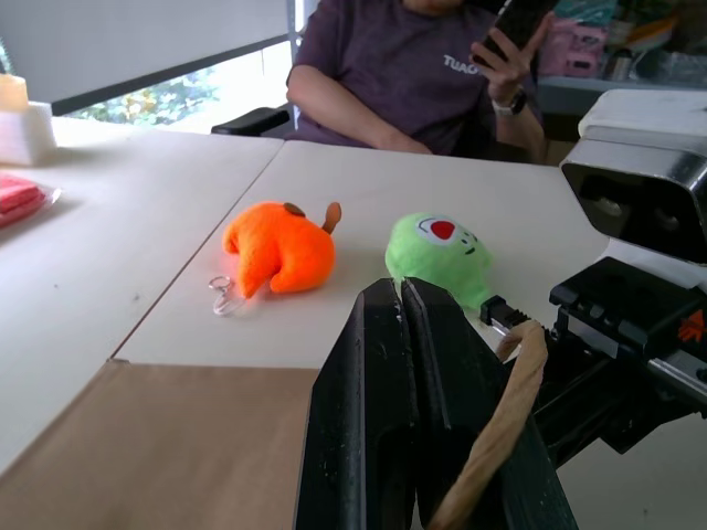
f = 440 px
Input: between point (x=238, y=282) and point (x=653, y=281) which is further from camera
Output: point (x=238, y=282)
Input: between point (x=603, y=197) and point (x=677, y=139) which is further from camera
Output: point (x=603, y=197)
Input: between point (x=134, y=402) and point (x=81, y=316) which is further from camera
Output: point (x=81, y=316)
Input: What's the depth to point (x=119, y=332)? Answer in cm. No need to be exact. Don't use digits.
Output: thirty centimetres
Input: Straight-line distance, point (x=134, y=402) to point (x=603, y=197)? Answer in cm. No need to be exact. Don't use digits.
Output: twenty-six centimetres
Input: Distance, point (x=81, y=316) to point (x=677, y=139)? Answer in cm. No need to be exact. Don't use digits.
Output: thirty-six centimetres
